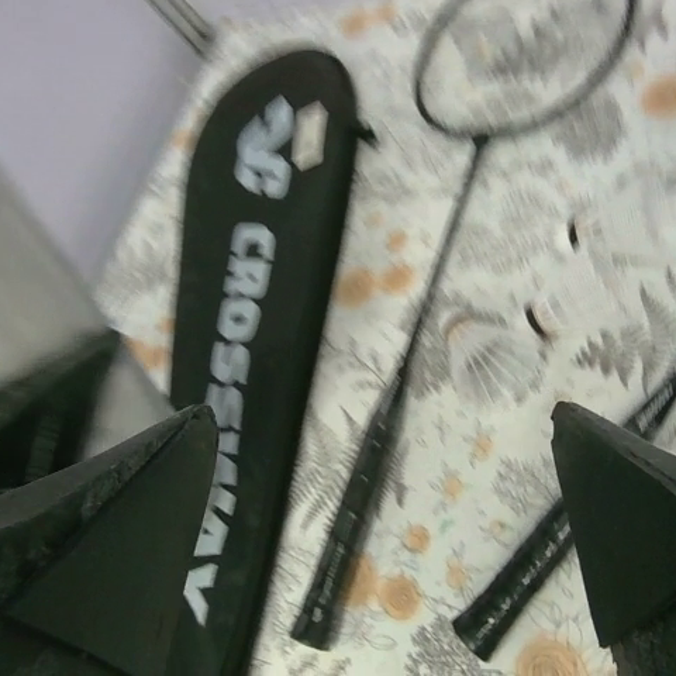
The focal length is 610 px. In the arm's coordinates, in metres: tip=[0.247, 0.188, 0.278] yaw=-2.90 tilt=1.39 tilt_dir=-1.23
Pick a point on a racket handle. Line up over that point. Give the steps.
Racket handle: pixel (482, 626)
Where the gripper would land: (606, 561)
Gap right in the picture ≈ -0.070 m
Gap up in the picture ≈ -0.034 m
Picture right, in the arm's axes = (cos(yaw), sin(yaw)) = (cos(-2.90), sin(-2.90)) = (-0.971, -0.239)
Picture up, in the arm's axes = (-sin(yaw), cos(yaw)) = (0.239, -0.971)
Move = gap right × picture right + gap up × picture up = -0.070 × (-0.971, -0.239) + (-0.034) × (0.239, -0.971) = (0.060, 0.050) m
New position = tip + move = (0.247, 0.188) + (0.060, 0.050) = (0.307, 0.238) m
Length of the move = √(0.060² + 0.050²) = 0.078 m
Already lined up (within 0.02 m)? 0.078 ≥ 0.02, so no
